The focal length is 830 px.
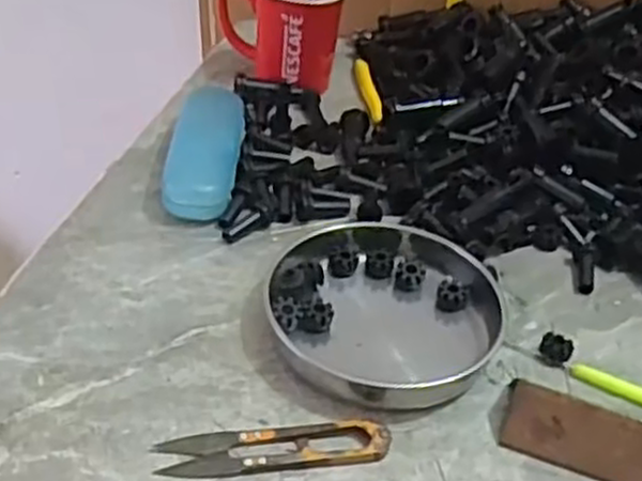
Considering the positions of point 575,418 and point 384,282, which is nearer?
point 575,418

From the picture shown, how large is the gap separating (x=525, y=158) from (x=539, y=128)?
0.04 metres

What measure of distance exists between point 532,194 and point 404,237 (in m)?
0.10

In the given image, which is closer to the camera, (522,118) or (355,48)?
(522,118)

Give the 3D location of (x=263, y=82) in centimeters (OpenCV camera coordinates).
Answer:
(-5.0, -13.8, 72.2)

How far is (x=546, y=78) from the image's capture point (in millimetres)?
709

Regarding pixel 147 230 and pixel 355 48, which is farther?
pixel 355 48

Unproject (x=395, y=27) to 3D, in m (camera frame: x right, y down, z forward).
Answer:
(0.073, -0.209, 0.816)

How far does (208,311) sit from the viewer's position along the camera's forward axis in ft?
1.68

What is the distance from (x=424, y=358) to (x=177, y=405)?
16.4 centimetres

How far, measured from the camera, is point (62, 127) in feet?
3.60

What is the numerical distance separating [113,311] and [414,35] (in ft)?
1.41

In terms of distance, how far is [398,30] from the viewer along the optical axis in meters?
0.80

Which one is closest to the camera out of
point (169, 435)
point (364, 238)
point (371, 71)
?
point (169, 435)

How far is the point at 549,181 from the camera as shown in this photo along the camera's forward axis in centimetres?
62.3

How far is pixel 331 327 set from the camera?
1.711 feet

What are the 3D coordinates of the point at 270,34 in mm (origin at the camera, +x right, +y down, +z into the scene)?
(-45, -182, 730)

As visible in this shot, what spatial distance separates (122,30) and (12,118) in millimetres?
186

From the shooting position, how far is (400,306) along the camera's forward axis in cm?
55.3

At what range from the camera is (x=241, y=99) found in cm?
69.9

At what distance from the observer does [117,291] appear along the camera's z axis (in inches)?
20.41

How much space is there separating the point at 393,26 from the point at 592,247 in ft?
1.11

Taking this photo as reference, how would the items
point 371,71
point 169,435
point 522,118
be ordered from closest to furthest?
1. point 169,435
2. point 522,118
3. point 371,71
